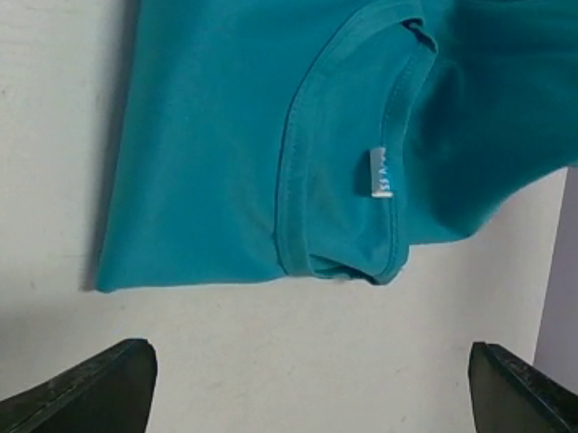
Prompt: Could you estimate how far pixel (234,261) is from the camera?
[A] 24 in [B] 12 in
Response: [B]

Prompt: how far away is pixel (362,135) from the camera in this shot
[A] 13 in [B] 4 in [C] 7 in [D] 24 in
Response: [A]

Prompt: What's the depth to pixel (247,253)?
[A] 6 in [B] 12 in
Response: [B]

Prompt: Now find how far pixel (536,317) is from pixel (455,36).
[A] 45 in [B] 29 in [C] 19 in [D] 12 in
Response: [C]

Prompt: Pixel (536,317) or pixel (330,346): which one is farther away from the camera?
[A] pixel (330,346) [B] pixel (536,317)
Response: [B]

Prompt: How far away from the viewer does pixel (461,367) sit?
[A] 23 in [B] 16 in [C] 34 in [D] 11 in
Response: [A]

